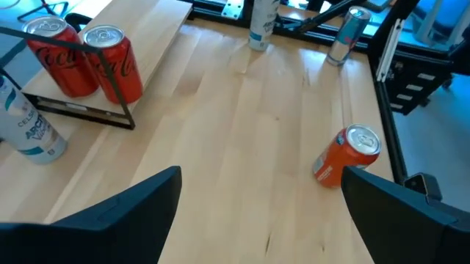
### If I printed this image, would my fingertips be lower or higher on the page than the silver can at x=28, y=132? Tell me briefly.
The fingertips are lower in the image.

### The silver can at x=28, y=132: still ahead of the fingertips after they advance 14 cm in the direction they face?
yes

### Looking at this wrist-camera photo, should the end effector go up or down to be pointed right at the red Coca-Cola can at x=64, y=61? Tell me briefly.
That's a move up.

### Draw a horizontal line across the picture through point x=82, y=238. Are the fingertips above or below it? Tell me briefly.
The fingertips appear above point x=82, y=238 in the picture.

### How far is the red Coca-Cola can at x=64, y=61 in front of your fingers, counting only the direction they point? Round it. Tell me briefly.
Around 27 cm to go.

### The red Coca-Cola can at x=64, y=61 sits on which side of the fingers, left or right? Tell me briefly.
The answer is left.

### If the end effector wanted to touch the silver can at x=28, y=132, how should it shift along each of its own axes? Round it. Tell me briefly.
You'd move 31 cm left, 5 cm down and 22 cm forward.

